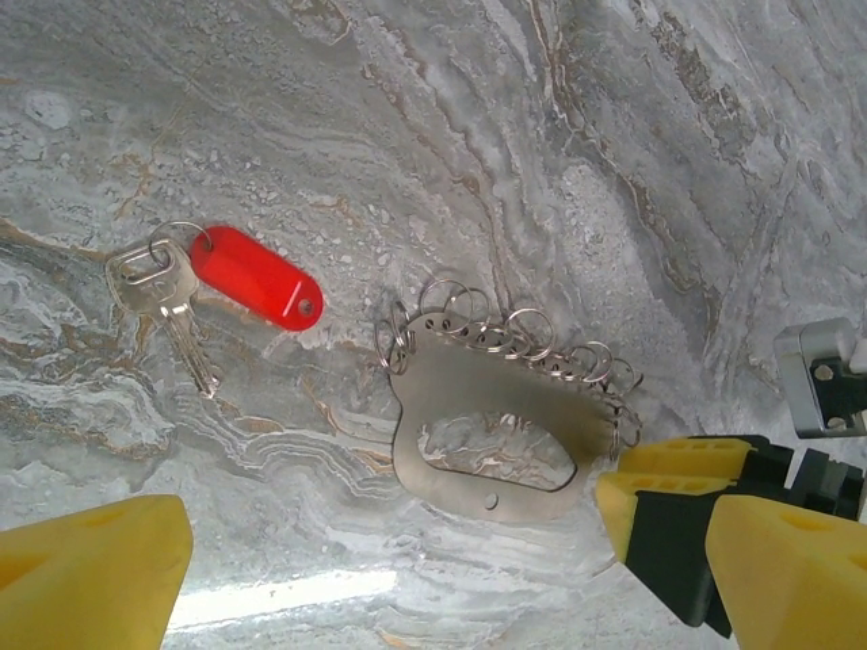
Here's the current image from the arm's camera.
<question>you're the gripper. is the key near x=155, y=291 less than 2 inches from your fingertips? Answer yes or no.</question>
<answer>No</answer>
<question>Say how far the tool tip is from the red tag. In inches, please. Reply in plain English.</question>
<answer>It's 4.8 inches.</answer>
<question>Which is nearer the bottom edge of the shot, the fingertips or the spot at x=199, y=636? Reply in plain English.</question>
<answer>The spot at x=199, y=636 is nearer the bottom of the shot than the fingertips.</answer>
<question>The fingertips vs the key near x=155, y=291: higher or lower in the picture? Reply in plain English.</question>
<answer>The fingertips are lower in the picture.</answer>
